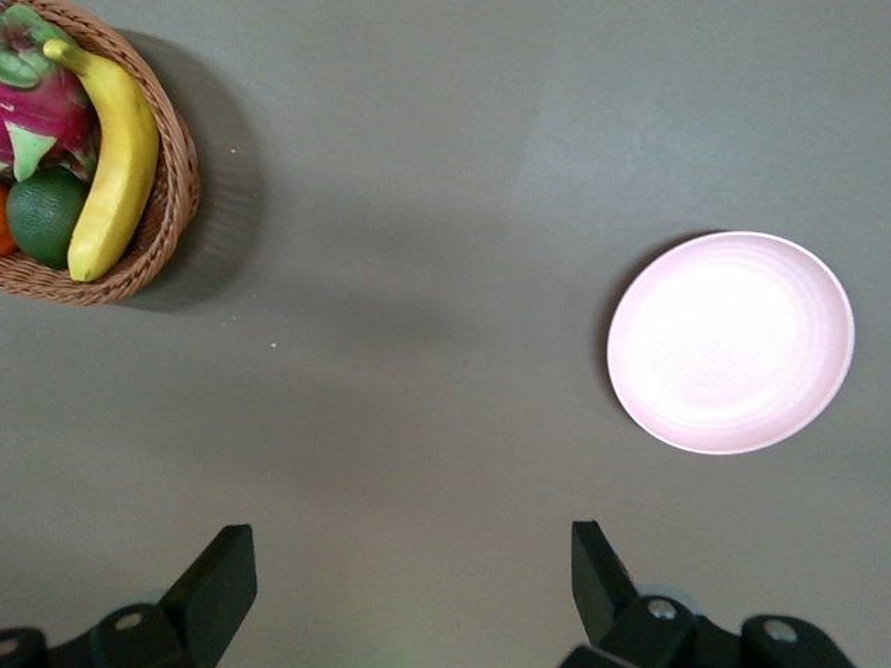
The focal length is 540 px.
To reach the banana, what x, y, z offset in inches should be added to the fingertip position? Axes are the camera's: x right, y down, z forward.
(-9.9, -8.4, 10.7)
